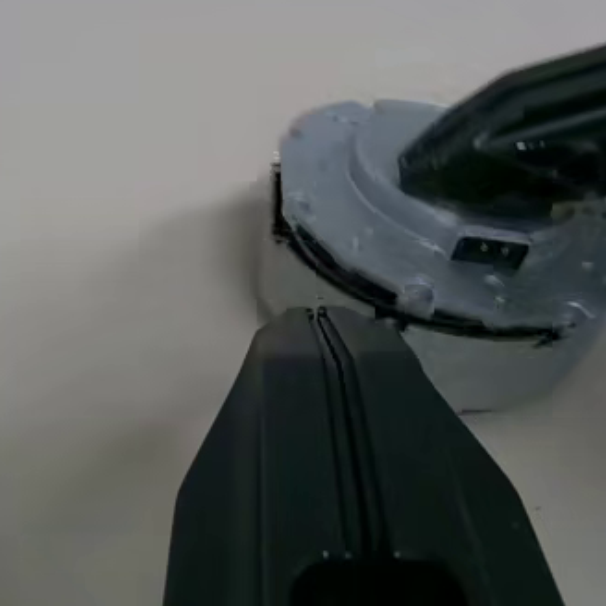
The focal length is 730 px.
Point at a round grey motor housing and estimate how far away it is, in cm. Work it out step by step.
Pixel: (501, 302)
Edge pixels: (274, 166), (595, 334)
Apparent size = √((595 − 274)² + (334 − 166)²) = 362 px
Real size ≈ 8.7 cm
Distance from the camera = focal length × real size / apparent size = 730 × 8.7 / 362 = 17.5 cm
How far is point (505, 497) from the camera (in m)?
0.063
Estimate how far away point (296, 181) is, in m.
0.181
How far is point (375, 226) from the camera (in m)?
0.173
